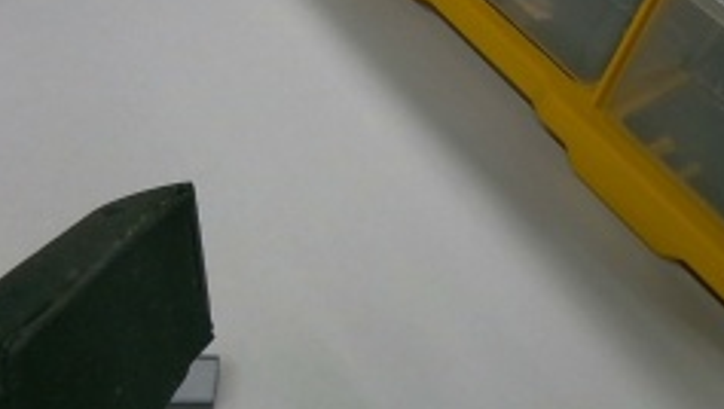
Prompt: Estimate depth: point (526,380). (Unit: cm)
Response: Maybe 20.4 centimeters.

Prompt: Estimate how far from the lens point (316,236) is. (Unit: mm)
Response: It's about 228 millimeters away.

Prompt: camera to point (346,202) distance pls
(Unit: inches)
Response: Approximately 9.4 inches.

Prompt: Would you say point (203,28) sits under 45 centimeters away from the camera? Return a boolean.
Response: True

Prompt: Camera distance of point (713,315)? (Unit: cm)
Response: About 22.6 centimeters from the camera.

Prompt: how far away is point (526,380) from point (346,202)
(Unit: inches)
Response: Somewhere around 3.4 inches.

